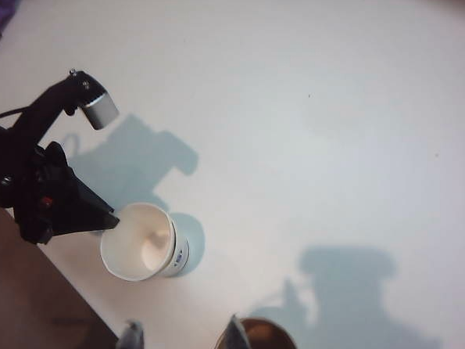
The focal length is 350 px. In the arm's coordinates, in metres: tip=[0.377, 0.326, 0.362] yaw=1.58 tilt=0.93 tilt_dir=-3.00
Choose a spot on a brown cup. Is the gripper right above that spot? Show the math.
Brown cup: pixel (271, 343)
Spot straight below the gripper: (263, 325)
Error right in the image ≈ 0.006 m
Error up in the image ≈ -0.017 m
Image right, in the arm's axes = (cos(yaw), sin(yaw)) = (cos(1.58), sin(1.58)) = (-0.009, 1.000)
Image up, in the arm's axes = (-sin(yaw), cos(yaw)) = (-1.000, -0.009)
Move = error right × image right + error up × image up = 0.006 × (-0.009, 1.000) + (-0.017) × (-1.000, -0.009) = (0.017, 0.006) m
Goal = tip + move = (0.377, 0.326) + (0.017, 0.006) = (0.394, 0.332) m
Length of the move = √(0.017² + 0.006²) = 0.018 m
Lined up (within 0.02 m)? 0.018 < 0.02, so yes
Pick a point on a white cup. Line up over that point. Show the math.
White cup: pixel (146, 246)
Spot straight below the gripper: (263, 325)
Error right in the image ≈ -0.136 m
Error up in the image ≈ 0.082 m
Image right, in the arm's axes = (cos(yaw), sin(yaw)) = (cos(1.58), sin(1.58)) = (-0.009, 1.000)
Image up, in the arm's axes = (-sin(yaw), cos(yaw)) = (-1.000, -0.009)
Move = error right × image right + error up × image up = -0.136 × (-0.009, 1.000) + 0.082 × (-1.000, -0.009) = (-0.081, -0.137) m
Goal = tip + move = (0.377, 0.326) + (-0.081, -0.137) = (0.296, 0.189) m
Length of the move = √((-0.081)² + (-0.137)²) = 0.159 m
Lined up before moving (within 0.02 m)? 0.159 ≥ 0.02, so no
